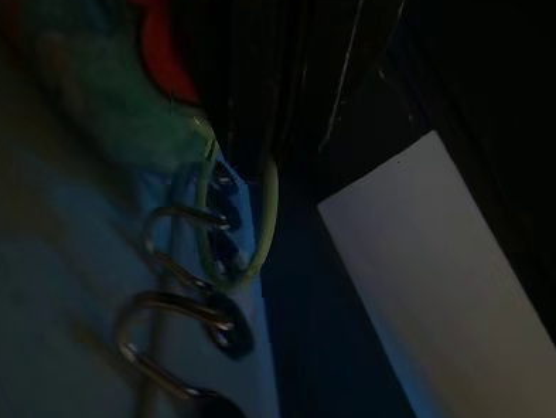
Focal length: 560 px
### the depth at the point at (241, 87) (m)? Just the number.
0.083

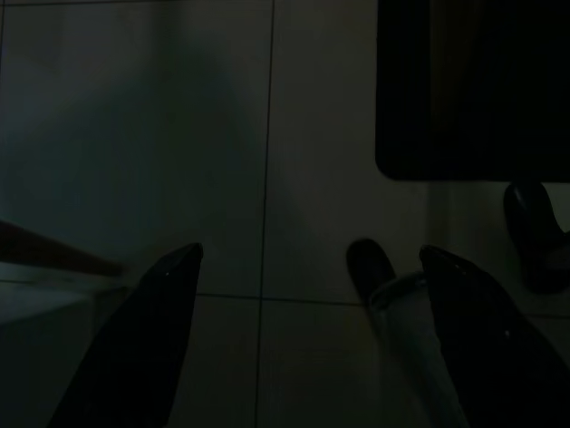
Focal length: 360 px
### the depth at the point at (561, 228) (m)? Just the number.
0.596

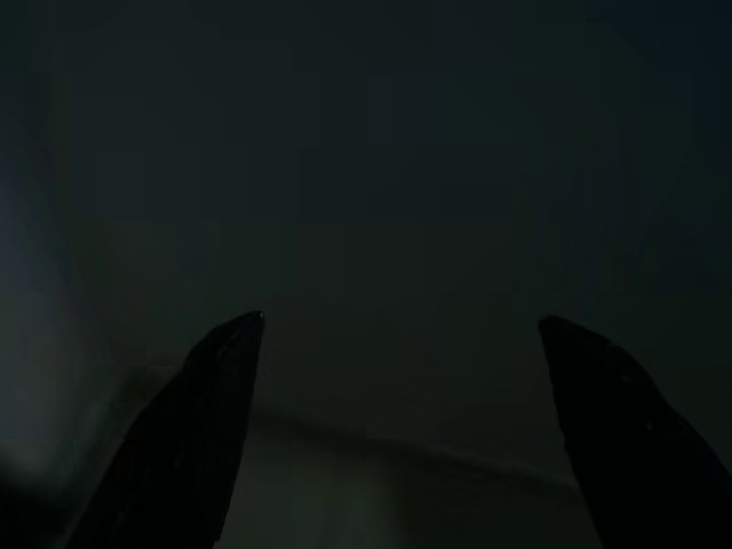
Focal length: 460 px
### the depth at the point at (332, 499) (m)? Just the number.
0.805

